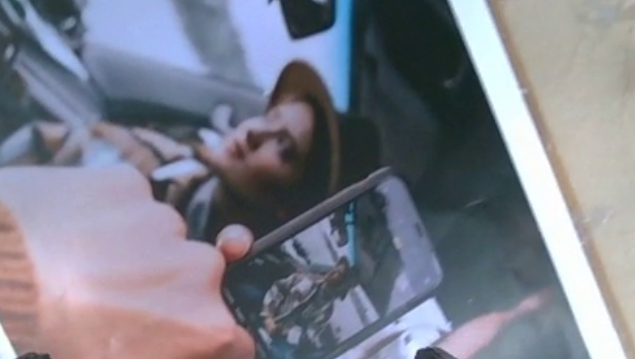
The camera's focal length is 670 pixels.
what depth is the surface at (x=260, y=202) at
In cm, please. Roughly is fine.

33 cm

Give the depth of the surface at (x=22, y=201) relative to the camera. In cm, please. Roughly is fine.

30 cm

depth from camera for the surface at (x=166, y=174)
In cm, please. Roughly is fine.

32 cm

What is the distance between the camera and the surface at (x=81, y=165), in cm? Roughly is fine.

31 cm

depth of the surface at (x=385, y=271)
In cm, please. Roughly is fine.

34 cm

